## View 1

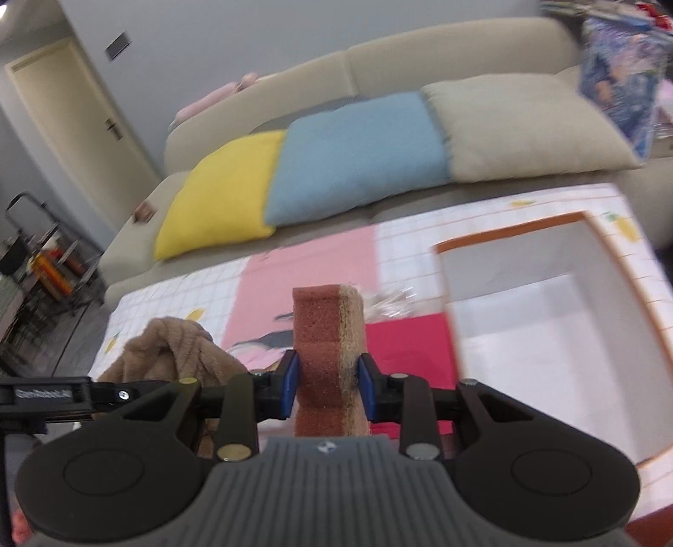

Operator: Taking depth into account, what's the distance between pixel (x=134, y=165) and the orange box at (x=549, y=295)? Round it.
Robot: They're about 333 centimeters apart.
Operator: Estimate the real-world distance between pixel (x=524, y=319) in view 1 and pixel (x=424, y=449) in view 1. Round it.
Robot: Looks like 39 centimeters.
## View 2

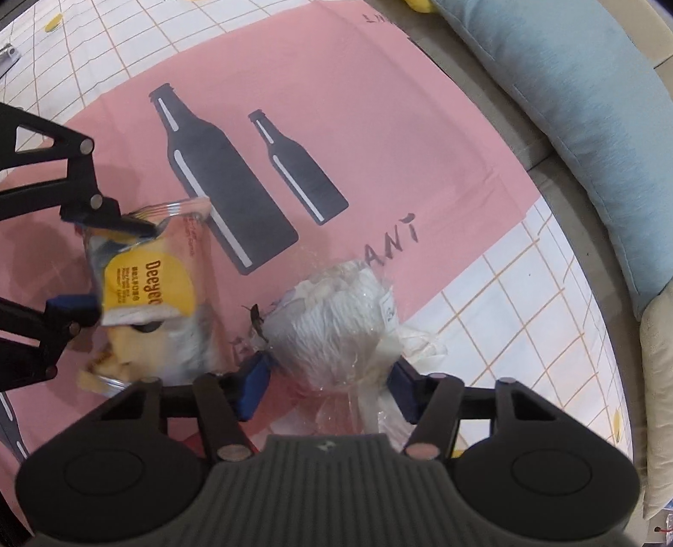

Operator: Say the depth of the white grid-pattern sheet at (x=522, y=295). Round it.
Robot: Looks like 23 centimeters.
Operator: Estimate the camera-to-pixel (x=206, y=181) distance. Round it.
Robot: Estimated at 20 centimeters.
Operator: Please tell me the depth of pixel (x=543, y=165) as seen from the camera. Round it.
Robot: Close to 31 centimeters.
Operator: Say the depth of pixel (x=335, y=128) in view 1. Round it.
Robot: 74 centimeters from the camera.
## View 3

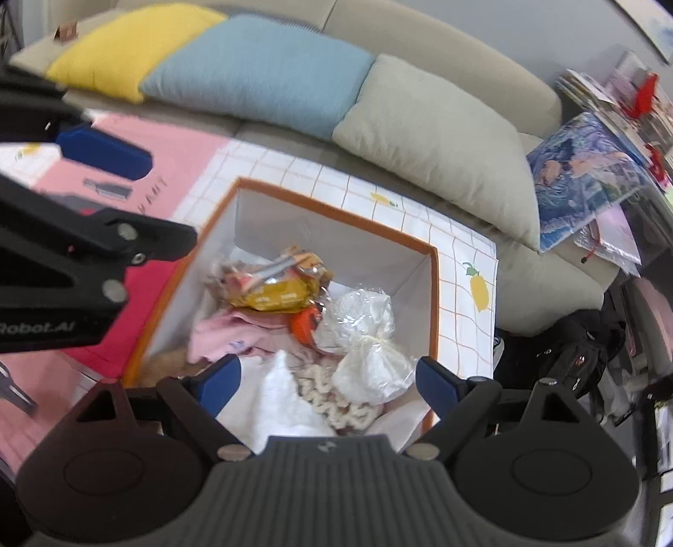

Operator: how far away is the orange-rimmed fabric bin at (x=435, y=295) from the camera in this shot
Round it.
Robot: 29 centimeters, roughly.
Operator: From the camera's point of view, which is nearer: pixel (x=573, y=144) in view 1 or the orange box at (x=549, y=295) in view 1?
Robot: Going with the orange box at (x=549, y=295) in view 1.
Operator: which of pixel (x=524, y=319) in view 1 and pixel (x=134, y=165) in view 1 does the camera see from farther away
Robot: It would be pixel (x=134, y=165) in view 1.
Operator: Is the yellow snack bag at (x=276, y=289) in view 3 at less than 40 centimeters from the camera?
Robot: Yes.
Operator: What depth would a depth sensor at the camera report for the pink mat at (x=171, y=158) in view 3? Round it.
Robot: About 44 centimeters from the camera.
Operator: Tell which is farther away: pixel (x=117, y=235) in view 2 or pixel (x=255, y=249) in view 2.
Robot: Pixel (x=255, y=249) in view 2 lies farther out.
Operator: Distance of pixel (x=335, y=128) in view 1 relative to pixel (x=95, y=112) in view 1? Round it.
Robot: Straight line: 283 centimeters.
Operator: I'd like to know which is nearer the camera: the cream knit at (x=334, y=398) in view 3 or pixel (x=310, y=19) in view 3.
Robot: That would be the cream knit at (x=334, y=398) in view 3.
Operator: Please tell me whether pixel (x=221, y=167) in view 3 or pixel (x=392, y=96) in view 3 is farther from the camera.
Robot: It would be pixel (x=392, y=96) in view 3.
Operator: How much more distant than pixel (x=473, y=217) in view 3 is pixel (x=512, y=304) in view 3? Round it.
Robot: 14 centimeters behind.
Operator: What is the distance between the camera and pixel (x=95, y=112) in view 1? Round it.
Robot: 207 centimeters or so.
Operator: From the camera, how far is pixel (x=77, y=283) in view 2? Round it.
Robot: Maybe 17 centimeters.
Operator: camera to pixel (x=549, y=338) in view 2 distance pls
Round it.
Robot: Close to 23 centimeters.
